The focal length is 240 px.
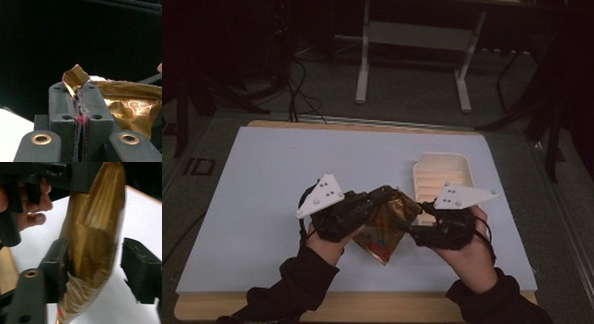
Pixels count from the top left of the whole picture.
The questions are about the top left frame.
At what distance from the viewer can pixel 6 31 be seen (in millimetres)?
1433

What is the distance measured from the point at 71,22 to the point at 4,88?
62.2 cm

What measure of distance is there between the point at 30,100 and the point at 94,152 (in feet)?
4.608

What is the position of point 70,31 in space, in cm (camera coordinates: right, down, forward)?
(-5.8, -26.0, 126.6)

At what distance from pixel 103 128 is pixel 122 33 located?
1110 millimetres

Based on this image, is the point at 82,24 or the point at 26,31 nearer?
the point at 82,24

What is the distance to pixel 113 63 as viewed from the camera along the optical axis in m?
1.186

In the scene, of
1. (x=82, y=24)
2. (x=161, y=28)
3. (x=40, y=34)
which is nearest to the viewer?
(x=161, y=28)

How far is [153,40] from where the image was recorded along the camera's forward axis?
1.096 meters

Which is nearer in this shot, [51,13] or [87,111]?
[87,111]

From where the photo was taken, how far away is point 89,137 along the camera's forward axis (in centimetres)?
8.0

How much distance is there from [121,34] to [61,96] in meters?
1.095

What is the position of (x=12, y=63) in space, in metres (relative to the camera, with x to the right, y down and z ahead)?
(-0.428, -0.107, 1.454)

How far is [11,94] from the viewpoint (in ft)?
4.917

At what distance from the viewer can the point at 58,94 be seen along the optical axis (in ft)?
0.333

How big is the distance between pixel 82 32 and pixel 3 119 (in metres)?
0.772

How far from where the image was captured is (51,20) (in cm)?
130.0

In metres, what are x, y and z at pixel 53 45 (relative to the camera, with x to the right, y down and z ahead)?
(-0.157, -0.196, 1.321)

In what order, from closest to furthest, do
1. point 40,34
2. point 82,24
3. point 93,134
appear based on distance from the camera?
point 93,134 < point 82,24 < point 40,34

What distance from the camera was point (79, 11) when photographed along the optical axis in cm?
123.3

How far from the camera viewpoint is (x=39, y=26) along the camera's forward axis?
1337 millimetres

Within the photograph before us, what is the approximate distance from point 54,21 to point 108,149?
4.199ft

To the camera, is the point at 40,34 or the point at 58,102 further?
the point at 40,34
